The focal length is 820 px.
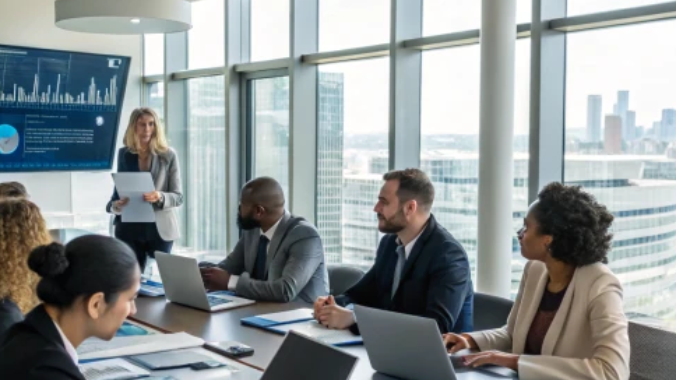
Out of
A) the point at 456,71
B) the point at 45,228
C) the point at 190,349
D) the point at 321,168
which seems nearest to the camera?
the point at 45,228

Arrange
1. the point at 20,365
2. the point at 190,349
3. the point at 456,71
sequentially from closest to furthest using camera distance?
the point at 20,365
the point at 190,349
the point at 456,71

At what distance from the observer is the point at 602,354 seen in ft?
8.22

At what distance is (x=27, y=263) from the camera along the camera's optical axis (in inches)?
78.7

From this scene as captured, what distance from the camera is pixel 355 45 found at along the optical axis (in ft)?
19.5

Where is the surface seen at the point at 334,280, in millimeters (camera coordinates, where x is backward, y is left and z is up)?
(-4210, 20, -459)

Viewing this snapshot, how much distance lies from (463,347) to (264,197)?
1.55 meters

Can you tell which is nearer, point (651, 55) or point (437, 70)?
point (651, 55)

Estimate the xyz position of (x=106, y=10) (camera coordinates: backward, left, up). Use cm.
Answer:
(-326, 93, 72)

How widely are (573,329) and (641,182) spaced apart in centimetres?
210

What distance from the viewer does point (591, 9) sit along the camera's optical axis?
181 inches

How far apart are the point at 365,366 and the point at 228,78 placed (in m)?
4.66

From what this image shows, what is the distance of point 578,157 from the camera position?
15.6 feet

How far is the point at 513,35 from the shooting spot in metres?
4.69

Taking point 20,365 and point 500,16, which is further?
point 500,16

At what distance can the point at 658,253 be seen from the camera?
445 centimetres

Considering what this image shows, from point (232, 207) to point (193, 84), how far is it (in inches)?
50.8

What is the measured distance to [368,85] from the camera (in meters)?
6.04

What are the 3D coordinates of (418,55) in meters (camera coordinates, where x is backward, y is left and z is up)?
(-5.67, -0.54, 0.92)

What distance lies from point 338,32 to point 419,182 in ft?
9.60

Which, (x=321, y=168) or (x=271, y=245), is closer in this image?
(x=271, y=245)

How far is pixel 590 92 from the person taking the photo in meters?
4.70

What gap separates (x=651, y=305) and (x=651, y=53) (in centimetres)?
133
